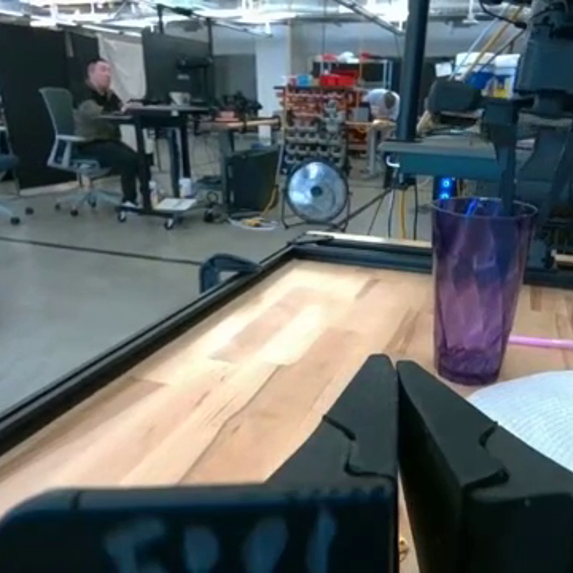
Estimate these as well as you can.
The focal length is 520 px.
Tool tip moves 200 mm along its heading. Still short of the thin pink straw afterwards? yes
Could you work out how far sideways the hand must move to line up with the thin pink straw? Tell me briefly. 139 mm right, more or less.
